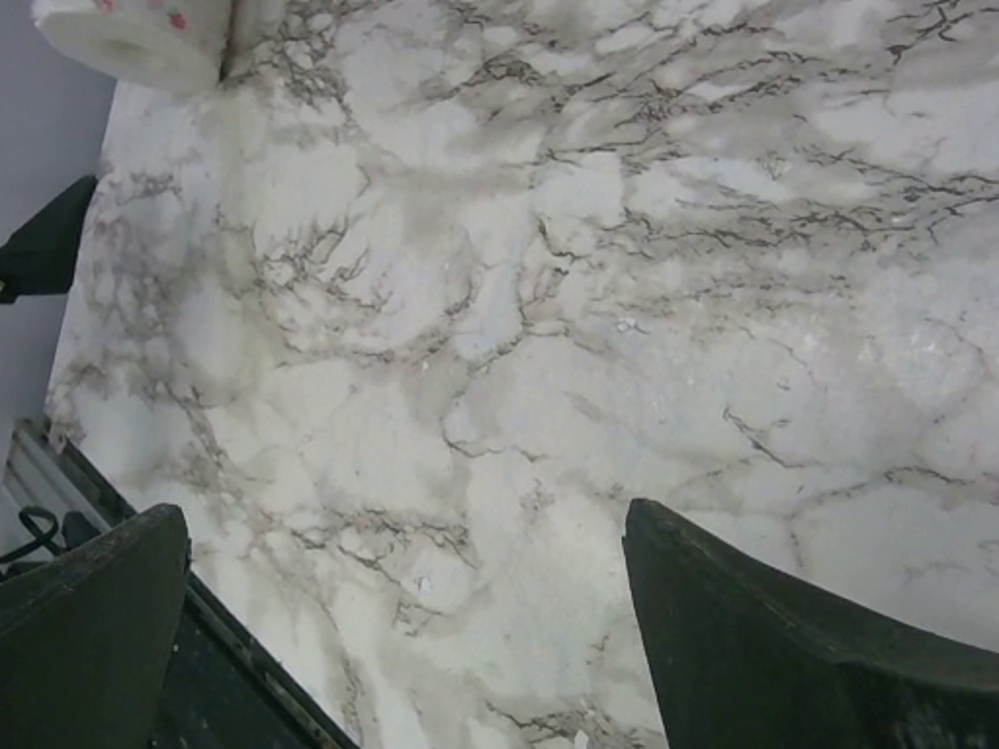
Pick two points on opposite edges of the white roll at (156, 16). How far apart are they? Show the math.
True span ≈ 11.5 cm
Edge pixels: (34, 16), (229, 16)
Span in the image = 229 - 34 = 195 px
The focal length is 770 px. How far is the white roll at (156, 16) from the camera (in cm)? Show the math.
Depth = focal length * true span / span in the image = 770 * 11.5 / 195 = 45.4 cm
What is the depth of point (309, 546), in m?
0.391
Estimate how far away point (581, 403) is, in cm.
28.2
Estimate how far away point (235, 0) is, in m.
0.519
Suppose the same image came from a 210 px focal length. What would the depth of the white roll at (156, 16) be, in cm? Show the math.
Depth = focal length * true span / span in the image = 210 * 11.5 / 195 = 12.4 cm
